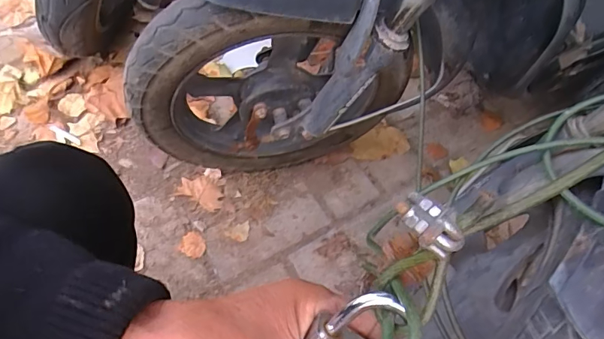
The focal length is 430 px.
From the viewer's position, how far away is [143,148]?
75.3cm

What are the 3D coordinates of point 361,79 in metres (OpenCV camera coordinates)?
(0.064, -0.096, 0.464)

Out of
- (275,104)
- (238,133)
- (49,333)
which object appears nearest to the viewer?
(49,333)

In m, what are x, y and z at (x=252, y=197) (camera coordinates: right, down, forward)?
(-0.081, 0.046, 0.704)

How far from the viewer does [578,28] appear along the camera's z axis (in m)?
0.54

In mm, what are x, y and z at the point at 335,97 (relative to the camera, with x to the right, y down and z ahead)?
(38, -82, 497)

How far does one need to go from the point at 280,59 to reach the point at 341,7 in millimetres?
146

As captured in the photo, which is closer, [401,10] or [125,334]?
[125,334]

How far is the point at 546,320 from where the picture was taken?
0.950 ft

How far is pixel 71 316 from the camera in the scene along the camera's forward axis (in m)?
0.19

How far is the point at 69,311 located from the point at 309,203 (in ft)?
1.74

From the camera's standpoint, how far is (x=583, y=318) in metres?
0.27

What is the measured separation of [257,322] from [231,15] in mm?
300

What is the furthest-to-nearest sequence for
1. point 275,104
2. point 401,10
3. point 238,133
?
point 238,133, point 275,104, point 401,10

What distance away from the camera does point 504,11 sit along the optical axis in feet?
1.65

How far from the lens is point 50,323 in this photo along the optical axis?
19.1 centimetres

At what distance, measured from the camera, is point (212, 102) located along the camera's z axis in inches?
31.91

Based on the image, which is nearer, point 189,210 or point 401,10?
point 401,10

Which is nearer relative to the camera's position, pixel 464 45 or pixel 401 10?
pixel 401 10

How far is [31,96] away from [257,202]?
46.9 centimetres

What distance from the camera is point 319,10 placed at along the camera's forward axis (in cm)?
39.9

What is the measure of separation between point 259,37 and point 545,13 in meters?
0.30

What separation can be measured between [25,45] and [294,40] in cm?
66.9
